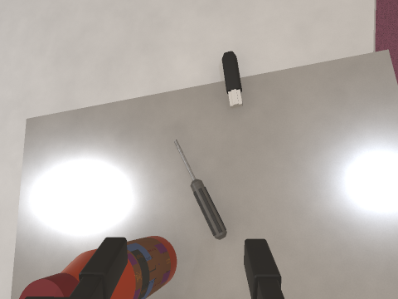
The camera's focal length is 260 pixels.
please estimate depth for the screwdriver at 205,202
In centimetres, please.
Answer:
Approximately 23 cm.
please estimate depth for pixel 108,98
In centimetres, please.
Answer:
Approximately 30 cm.
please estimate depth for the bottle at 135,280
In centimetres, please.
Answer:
Approximately 17 cm.
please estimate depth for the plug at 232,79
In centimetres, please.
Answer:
Approximately 25 cm.
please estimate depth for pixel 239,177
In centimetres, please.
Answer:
Approximately 24 cm.
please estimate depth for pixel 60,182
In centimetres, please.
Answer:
Approximately 30 cm.
